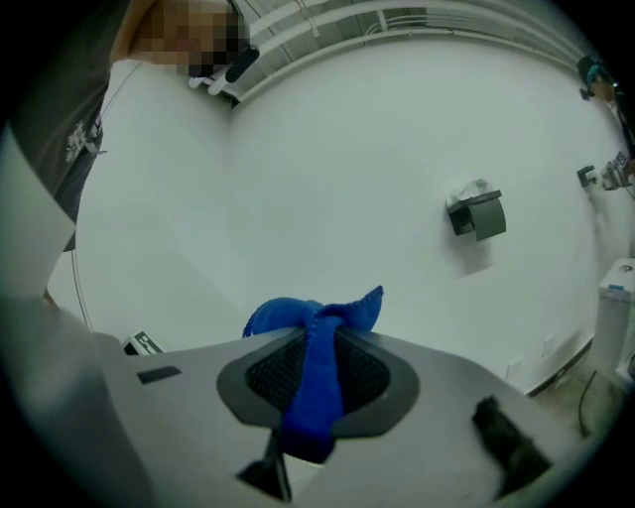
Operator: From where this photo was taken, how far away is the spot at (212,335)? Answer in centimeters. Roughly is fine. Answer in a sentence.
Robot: Its depth is about 58 centimetres.
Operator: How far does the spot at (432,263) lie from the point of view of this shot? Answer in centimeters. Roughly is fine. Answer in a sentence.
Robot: It's roughly 44 centimetres from the lens.
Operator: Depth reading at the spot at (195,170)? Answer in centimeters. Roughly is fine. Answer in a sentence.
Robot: I'd say 67 centimetres.
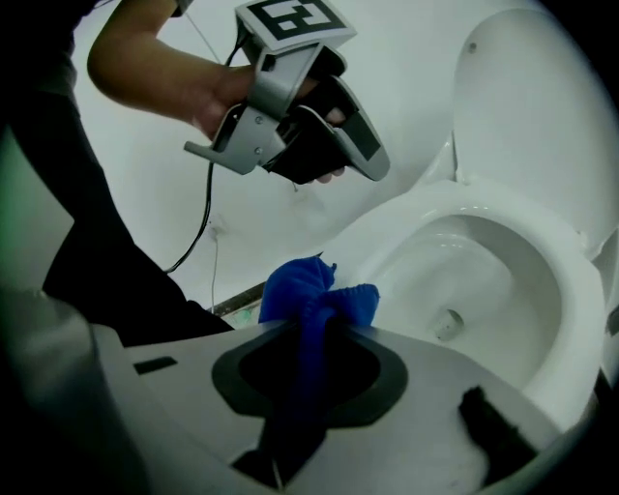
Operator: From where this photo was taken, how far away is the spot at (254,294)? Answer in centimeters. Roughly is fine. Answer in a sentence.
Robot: Its depth is about 70 centimetres.
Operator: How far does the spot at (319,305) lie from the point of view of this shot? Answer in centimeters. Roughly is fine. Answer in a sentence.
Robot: It's roughly 10 centimetres from the lens.
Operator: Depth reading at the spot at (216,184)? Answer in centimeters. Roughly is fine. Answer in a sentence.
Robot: I'd say 41 centimetres.
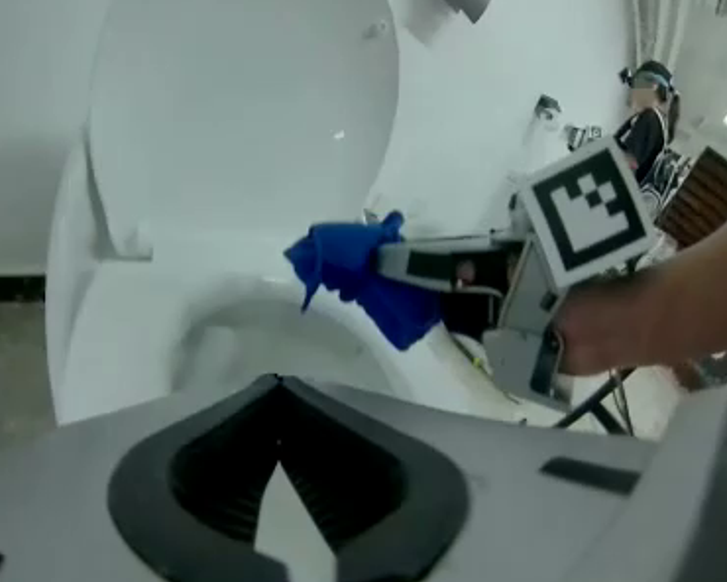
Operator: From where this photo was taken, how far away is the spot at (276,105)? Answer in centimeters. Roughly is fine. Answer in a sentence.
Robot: Its depth is about 28 centimetres.
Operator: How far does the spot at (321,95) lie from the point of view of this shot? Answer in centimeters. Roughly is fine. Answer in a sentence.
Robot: It's roughly 31 centimetres from the lens.
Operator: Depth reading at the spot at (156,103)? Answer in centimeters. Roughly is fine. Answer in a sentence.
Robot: I'd say 19 centimetres.
